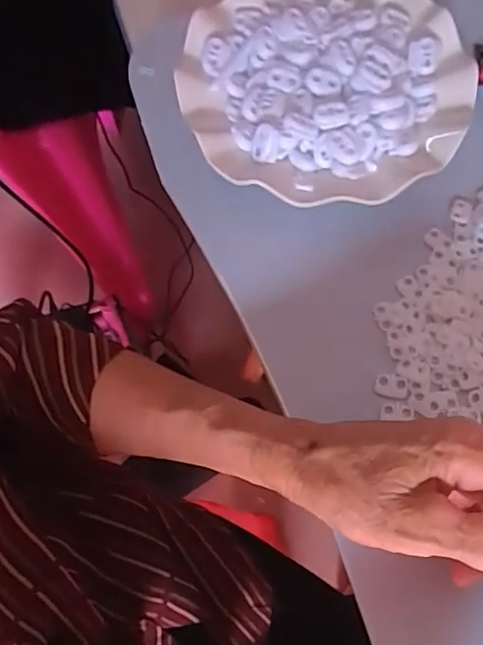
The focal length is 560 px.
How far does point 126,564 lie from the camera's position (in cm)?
36.8

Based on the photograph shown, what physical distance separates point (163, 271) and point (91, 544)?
84.6 cm

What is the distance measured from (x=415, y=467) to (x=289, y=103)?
24.3cm

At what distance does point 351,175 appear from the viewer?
339mm

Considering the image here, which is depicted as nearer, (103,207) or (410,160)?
(410,160)

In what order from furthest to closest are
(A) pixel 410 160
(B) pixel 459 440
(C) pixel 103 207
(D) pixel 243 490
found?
(C) pixel 103 207 > (D) pixel 243 490 > (A) pixel 410 160 > (B) pixel 459 440

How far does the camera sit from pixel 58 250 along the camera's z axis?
4.699 ft

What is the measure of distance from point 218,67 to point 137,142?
1.841 feet

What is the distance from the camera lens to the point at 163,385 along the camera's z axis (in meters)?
0.305

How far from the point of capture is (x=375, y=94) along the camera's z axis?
35.1 centimetres

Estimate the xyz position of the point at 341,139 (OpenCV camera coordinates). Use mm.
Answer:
(62, -103, 342)

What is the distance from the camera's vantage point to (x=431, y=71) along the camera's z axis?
364mm

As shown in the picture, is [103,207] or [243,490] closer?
[243,490]

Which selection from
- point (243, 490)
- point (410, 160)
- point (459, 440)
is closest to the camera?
point (459, 440)

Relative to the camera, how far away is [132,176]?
0.992 m

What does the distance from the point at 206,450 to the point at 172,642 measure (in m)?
0.175

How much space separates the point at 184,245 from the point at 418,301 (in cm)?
83.5

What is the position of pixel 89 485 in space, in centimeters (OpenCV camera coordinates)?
(-10.0, 11.5, 38.9)

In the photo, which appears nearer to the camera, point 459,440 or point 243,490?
point 459,440

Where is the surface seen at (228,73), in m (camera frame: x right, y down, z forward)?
(-0.003, -0.146, 0.376)

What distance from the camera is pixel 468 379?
0.290 metres

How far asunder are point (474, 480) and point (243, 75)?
0.291 meters

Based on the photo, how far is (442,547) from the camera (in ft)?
0.646
